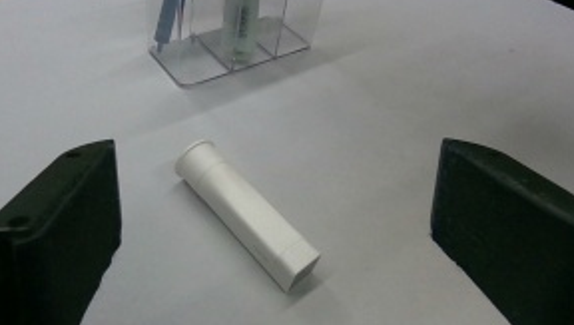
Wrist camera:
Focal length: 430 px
(1) between the spot at pixel <52, 56> and the spot at pixel <429, 290> which is further from camera
(A) the spot at pixel <52, 56>
(B) the spot at pixel <429, 290>
Solution: A
(2) Checking: how far is the white tube at <250, 216> from my camera right now?
(A) 21 cm
(B) 45 cm
Solution: A
(3) From the camera, how far is the spot at pixel <451, 282>?
(A) 24 cm
(B) 43 cm
(C) 79 cm
(D) 145 cm
Solution: A
